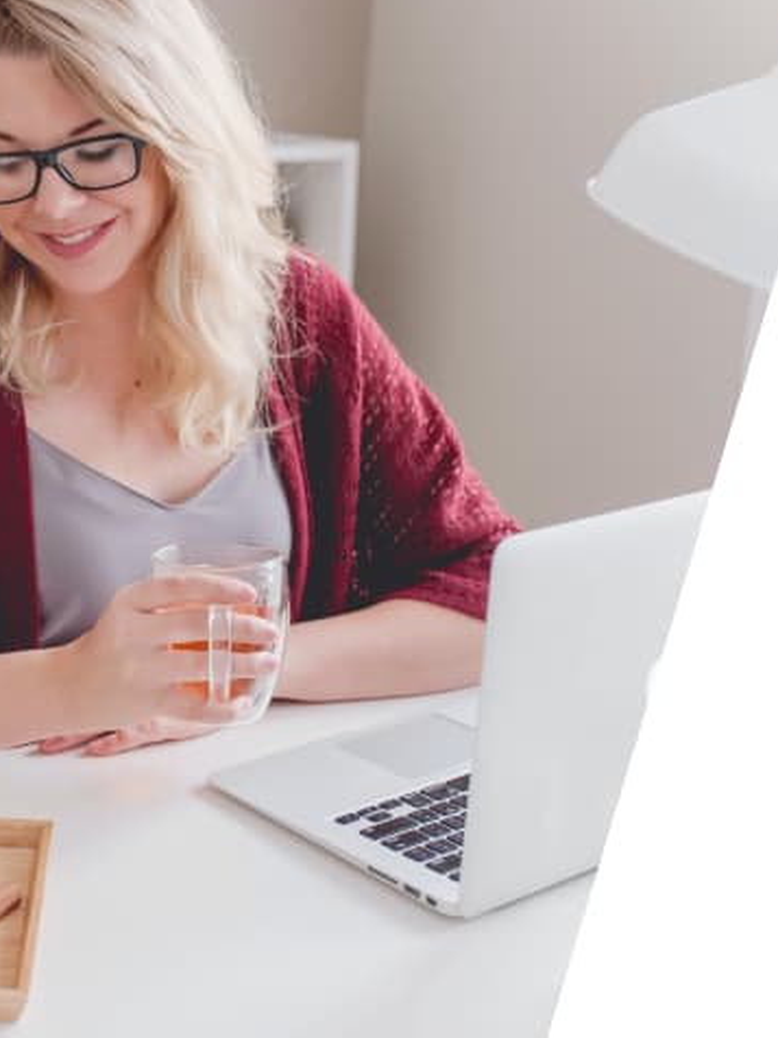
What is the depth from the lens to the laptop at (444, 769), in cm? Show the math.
Edges: (291, 832), (708, 493)
Actual span parallel to the image plane ≈ 36.3 cm
Span in pixels = sqrt((708 - 291)^2 + (832 - 493)^2) = 537 px
Focal length ≈ 1640 px
Distance from the camera = focal length * actual span / span in pixels = 1640 * 36.3 / 537 = 110.9 cm
